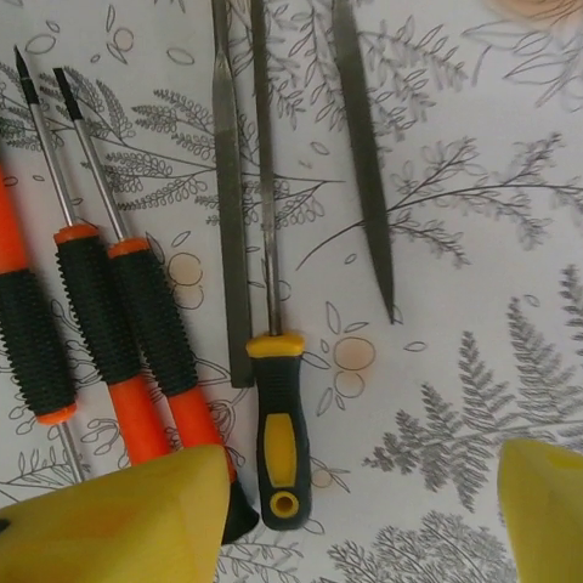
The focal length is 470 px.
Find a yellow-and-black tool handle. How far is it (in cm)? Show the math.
Position in the image: (276, 355)
Edge pixels: (275, 336), (285, 530)
Size in pixels = √((285 − 275)² + (530 − 336)²) = 194 px
True size ≈ 5.9 cm
Distance = focal length × true size ÷ size in pixels = 470 × 5.9 ÷ 194 = 14.3 cm
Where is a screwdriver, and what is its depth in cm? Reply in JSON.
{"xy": [23, 315], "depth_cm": 13.3}
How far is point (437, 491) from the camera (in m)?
0.156
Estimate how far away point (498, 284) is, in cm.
14.7
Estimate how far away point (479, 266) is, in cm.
14.6
